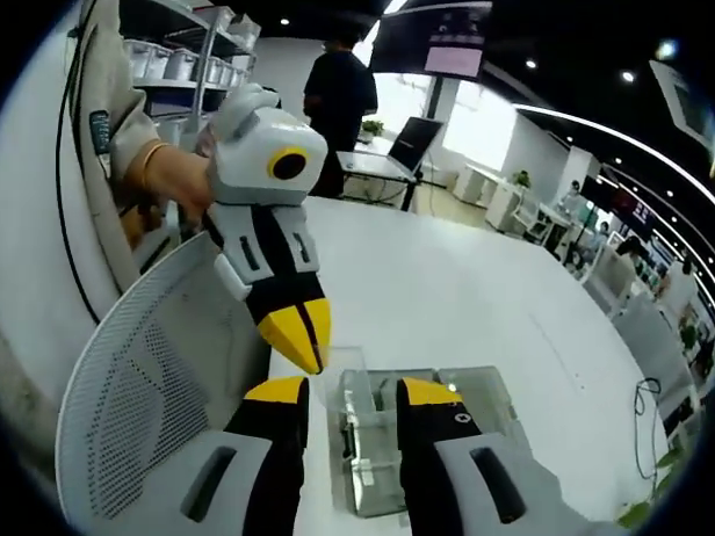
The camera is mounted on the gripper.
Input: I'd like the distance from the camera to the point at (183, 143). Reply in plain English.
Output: The camera is 124 centimeters from the point at (183, 143).
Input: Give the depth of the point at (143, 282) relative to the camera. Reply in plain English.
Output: 15 centimeters or so.
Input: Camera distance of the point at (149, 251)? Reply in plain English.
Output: It's about 126 centimeters away.
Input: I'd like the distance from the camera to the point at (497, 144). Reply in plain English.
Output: Around 416 centimeters.
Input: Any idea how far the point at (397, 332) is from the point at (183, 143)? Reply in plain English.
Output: About 183 centimeters apart.
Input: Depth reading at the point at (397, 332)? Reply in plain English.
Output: The camera is 37 centimeters from the point at (397, 332).
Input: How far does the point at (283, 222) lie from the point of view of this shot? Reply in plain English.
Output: Looks like 18 centimeters.
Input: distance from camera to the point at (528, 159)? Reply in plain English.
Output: I'd estimate 419 centimeters.
